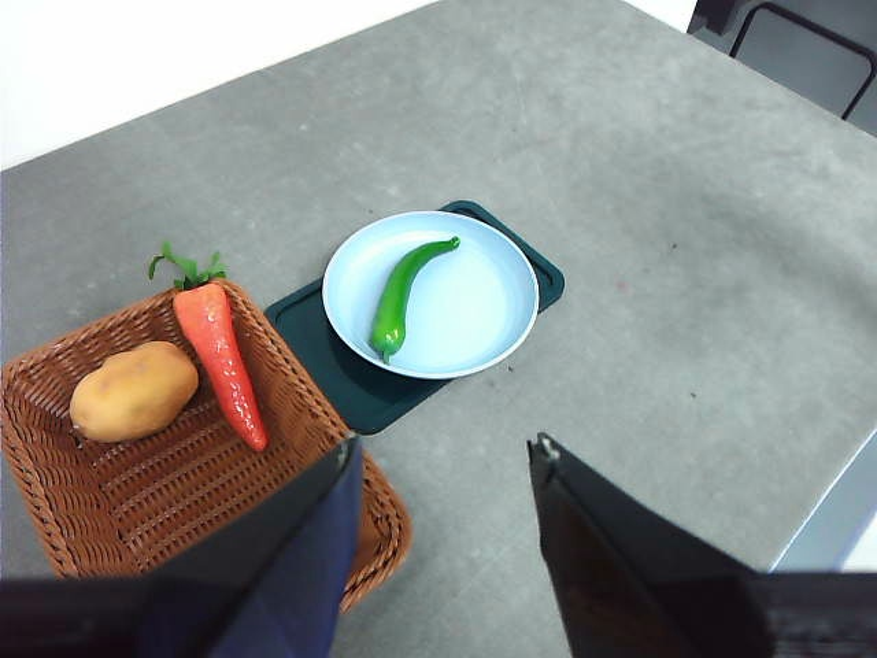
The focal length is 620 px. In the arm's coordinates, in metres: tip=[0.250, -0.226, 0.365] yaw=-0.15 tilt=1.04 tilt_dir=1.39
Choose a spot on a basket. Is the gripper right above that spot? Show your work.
Basket: pixel (136, 494)
Spot straight below the gripper: below the picture
Gap right in the picture ~ -0.215 m
Gap up in the picture ~ 0.134 m
Picture right, in the arm's axes = (cos(yaw), sin(yaw)) = (cos(-0.15), sin(-0.15)) = (0.989, -0.149)
Picture up, in the arm's axes = (-sin(yaw), cos(yaw)) = (0.149, 0.989)
Move = gap right * picture right + gap up * picture up = -0.215 * (0.989, -0.149) + 0.134 * (0.149, 0.989) = (-0.193, 0.165) m
New position = tip + move = (0.250, -0.226) + (-0.193, 0.165) = (0.057, -0.061) m
Length of the move = sqrt((-0.193)**2 + 0.165**2) = 0.254 m
Lined up (within 0.02 m)? 0.254 >= 0.02, so no
